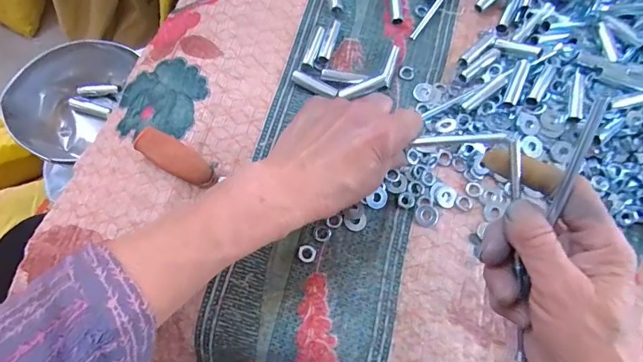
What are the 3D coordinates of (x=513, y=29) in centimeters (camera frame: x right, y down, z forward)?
(17.8, -14.2, 39.1)

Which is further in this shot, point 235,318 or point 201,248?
point 235,318

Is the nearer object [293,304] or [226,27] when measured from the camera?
[293,304]

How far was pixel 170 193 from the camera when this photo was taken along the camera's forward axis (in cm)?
31.4

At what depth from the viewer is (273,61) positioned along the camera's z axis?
36.5 centimetres

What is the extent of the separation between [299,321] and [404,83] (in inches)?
9.06

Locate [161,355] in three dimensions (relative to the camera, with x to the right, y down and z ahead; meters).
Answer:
(-0.130, 0.141, 0.311)

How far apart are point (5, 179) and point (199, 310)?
0.567 metres

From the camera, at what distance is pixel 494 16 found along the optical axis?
0.397 metres

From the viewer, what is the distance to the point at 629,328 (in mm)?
208

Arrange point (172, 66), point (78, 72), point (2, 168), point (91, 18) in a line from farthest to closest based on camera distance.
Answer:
1. point (91, 18)
2. point (2, 168)
3. point (78, 72)
4. point (172, 66)

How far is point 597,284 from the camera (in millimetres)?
220

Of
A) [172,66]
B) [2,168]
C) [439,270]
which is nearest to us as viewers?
[439,270]

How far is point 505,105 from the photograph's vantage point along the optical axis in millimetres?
355

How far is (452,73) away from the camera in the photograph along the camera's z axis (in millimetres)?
381

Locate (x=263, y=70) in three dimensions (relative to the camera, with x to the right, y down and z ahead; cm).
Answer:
(-5.2, -9.9, 35.9)

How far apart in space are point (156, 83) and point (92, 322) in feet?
0.760

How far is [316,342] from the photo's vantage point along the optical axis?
285 mm

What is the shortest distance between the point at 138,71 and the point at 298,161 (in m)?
0.219

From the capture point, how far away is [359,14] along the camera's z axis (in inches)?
15.31

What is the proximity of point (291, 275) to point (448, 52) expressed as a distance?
252mm

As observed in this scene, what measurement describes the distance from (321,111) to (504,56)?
0.204m

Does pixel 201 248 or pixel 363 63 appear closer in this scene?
pixel 201 248
